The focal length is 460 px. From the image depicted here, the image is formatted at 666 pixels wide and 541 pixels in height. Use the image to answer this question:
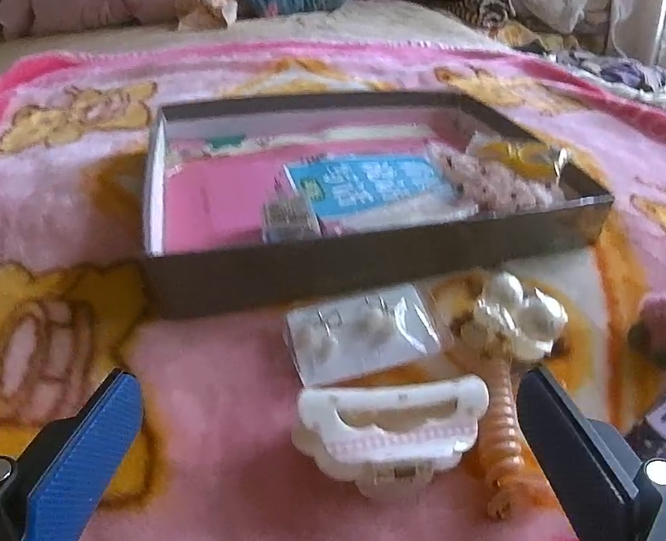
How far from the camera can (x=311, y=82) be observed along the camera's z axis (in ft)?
1.795

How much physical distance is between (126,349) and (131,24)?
122.4 cm

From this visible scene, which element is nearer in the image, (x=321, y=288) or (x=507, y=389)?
(x=507, y=389)

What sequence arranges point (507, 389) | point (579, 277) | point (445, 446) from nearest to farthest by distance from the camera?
point (445, 446)
point (507, 389)
point (579, 277)

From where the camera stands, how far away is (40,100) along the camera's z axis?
0.502 m

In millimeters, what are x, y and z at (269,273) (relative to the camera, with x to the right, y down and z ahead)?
(-30, 1, 222)

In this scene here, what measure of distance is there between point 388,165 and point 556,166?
13.3 cm

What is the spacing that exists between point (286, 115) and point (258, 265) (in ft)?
0.767

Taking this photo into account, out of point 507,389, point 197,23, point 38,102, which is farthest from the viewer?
point 197,23

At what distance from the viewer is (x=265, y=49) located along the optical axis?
661mm

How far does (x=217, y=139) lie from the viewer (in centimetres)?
39.3

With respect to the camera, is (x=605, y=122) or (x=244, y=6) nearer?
(x=605, y=122)

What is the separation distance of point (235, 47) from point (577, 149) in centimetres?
52.7

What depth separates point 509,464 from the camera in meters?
0.161

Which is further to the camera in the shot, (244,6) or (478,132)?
(244,6)

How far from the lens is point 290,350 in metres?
0.205

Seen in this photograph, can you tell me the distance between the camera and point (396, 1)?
1.440 metres

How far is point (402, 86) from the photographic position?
1.861 ft

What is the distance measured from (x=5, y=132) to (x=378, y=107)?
433mm

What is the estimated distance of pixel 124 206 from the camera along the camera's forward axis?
0.985ft

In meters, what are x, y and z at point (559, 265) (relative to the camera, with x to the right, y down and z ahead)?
(0.145, -0.002, 0.273)

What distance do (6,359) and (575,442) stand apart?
0.233 metres

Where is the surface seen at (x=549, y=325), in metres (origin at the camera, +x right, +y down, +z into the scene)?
(0.099, 0.026, 0.195)
